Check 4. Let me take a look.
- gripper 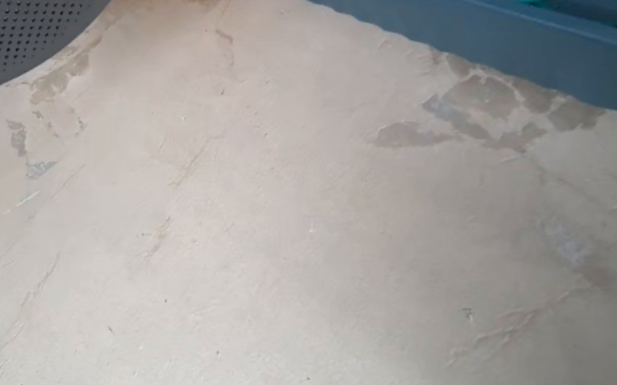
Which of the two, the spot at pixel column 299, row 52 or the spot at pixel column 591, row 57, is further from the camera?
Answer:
The more distant is the spot at pixel column 299, row 52.
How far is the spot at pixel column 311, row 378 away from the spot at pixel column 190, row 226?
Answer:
It's about 9.9 centimeters.
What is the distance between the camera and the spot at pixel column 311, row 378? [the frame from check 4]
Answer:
Approximately 23.9 centimeters.
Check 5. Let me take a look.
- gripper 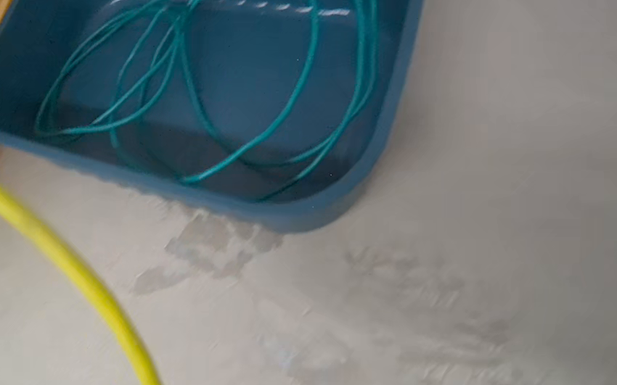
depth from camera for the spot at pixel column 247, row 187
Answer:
It's 28.4 centimeters away.
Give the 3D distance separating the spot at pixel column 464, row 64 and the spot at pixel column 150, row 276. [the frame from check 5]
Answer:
Straight line: 21.0 centimeters.
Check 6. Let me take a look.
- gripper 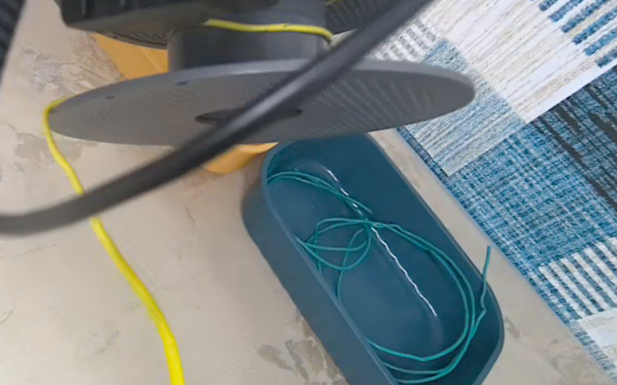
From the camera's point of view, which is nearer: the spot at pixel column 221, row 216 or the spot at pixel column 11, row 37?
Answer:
It looks like the spot at pixel column 11, row 37 is nearer.
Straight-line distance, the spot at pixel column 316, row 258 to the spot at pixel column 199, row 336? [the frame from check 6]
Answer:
It comes to 14.1 centimeters.
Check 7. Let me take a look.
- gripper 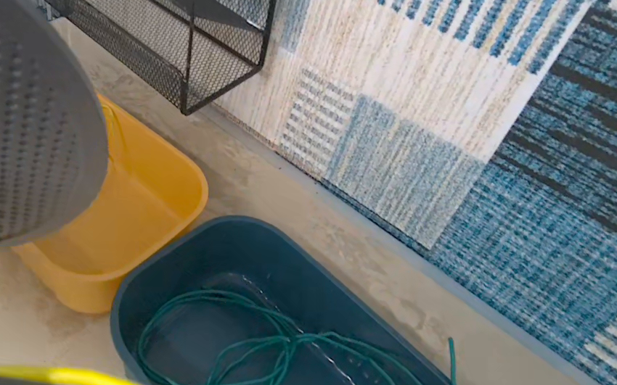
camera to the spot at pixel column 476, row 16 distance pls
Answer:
Depth: 44.7 centimeters.
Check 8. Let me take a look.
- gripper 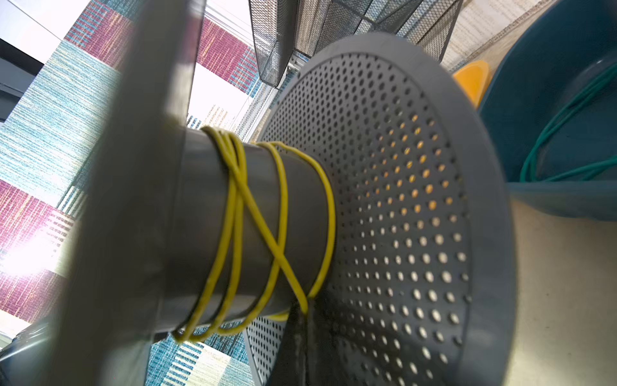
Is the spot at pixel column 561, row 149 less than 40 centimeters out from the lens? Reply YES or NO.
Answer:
YES
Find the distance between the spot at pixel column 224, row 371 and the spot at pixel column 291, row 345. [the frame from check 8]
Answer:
I'd say 76.6 centimeters.
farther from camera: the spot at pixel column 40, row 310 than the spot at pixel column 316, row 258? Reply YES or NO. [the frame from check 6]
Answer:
NO
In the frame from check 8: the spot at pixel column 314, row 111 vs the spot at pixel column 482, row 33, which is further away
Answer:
My answer is the spot at pixel column 482, row 33.
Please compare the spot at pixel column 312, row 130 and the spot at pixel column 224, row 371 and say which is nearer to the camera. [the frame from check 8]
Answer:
I'd say the spot at pixel column 312, row 130.
